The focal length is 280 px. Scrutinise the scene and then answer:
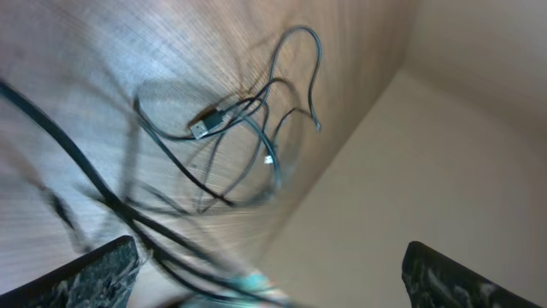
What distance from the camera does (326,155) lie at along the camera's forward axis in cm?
74.5

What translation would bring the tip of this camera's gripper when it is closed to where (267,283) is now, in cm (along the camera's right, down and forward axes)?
(-1.8, 36.6, 76.4)

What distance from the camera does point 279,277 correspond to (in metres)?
0.850

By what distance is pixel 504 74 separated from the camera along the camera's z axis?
23.62 inches

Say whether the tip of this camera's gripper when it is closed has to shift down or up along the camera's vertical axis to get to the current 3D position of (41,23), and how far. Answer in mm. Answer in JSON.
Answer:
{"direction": "up", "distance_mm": 90}

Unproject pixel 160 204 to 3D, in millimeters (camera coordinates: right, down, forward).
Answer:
(-112, 49, 271)

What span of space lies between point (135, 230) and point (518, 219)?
2.859 feet

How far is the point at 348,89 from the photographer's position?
54.0 centimetres

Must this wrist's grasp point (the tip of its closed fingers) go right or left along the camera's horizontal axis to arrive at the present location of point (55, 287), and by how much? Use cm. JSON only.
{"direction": "left", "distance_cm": 4.7}

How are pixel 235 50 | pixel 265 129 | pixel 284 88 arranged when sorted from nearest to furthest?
pixel 235 50
pixel 284 88
pixel 265 129

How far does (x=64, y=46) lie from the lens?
129 millimetres

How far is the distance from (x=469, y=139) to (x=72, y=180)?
892mm

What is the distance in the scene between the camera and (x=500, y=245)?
0.695 meters

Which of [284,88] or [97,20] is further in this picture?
[284,88]

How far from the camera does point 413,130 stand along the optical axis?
2.657ft

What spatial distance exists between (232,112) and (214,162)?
0.214 ft

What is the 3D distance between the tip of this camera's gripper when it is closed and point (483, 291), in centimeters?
5.9

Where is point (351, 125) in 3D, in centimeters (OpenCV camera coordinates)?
(21.8, -8.3, 77.7)

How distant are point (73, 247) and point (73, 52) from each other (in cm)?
15.6

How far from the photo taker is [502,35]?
0.522 m

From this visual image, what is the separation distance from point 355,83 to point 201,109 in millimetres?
403

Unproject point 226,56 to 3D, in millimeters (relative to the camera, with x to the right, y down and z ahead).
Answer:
(-38, -77, 219)

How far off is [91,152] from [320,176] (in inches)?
28.80

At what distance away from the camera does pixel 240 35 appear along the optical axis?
21.8 centimetres

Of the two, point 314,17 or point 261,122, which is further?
point 261,122

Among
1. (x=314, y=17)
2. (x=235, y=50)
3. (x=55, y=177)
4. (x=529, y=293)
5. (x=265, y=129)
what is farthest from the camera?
(x=529, y=293)
